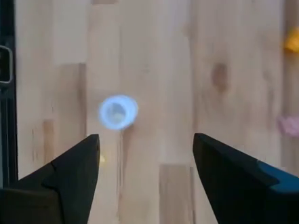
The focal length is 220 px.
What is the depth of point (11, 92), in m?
0.280
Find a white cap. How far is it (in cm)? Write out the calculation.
Pixel: (117, 111)
Edges: (99, 112), (137, 112)
Size in the image = 137 - 99 = 38 px
Real size: about 4.6 cm
Distance from the camera = focal length * real size / size in the image = 220 * 4.6 / 38 = 26.6 cm
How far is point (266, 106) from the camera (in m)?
0.240
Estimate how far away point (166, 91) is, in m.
0.255
